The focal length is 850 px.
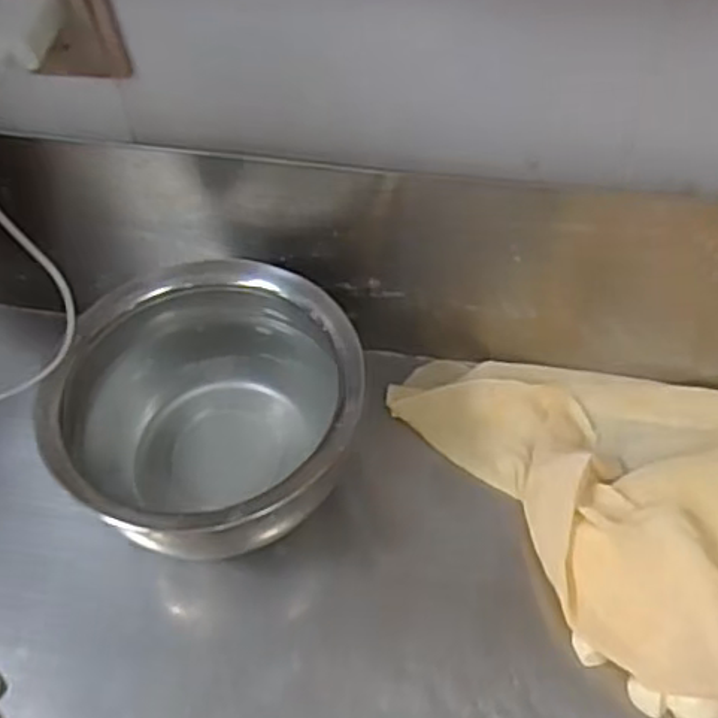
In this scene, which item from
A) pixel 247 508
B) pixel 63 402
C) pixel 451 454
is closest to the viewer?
pixel 247 508

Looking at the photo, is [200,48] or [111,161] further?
[111,161]

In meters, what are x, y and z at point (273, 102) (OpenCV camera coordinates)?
(-0.073, -0.221, 0.734)

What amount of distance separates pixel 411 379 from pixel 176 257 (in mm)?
269

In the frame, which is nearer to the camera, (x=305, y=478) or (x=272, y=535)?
(x=305, y=478)

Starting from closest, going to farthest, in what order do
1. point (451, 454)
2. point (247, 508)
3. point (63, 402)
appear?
1. point (247, 508)
2. point (63, 402)
3. point (451, 454)

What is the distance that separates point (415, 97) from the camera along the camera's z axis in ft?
2.441

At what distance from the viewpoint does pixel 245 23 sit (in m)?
0.700

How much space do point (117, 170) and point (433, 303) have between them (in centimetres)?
33.4

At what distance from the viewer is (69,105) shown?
26.23 inches

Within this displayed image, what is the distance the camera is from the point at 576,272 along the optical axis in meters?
0.750

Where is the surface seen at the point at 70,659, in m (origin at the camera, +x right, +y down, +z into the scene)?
(-0.238, 0.248, 0.694)

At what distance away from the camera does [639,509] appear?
697 millimetres

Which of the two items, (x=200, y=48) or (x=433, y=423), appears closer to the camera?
(x=200, y=48)

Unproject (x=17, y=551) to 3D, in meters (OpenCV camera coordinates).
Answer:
(-0.308, 0.174, 0.760)

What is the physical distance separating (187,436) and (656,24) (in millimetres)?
522

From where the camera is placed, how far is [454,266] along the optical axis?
0.778m

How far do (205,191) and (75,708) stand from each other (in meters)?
0.494

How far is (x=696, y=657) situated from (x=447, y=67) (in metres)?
0.512

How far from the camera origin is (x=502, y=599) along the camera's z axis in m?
0.712

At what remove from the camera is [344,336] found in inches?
27.73

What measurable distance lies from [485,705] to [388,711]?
77mm

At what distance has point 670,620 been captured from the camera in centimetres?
63.7
